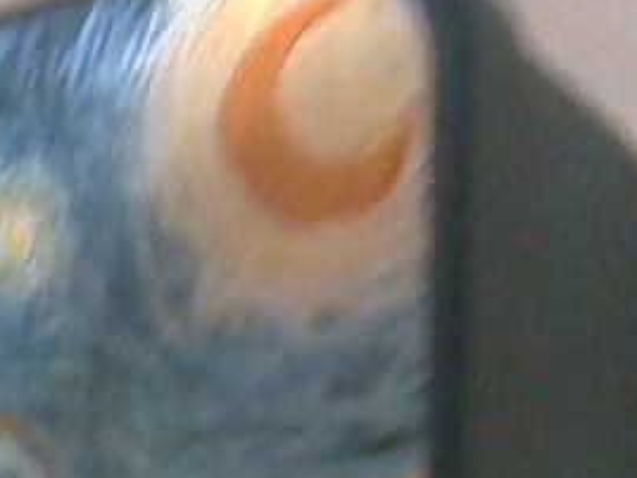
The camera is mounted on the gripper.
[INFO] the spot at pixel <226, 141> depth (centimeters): 8.4
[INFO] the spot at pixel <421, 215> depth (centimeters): 7.4
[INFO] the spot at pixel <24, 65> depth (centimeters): 10.0
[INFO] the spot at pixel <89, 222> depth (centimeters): 9.2
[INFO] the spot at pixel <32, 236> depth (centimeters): 9.6
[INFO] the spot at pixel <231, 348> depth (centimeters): 8.1
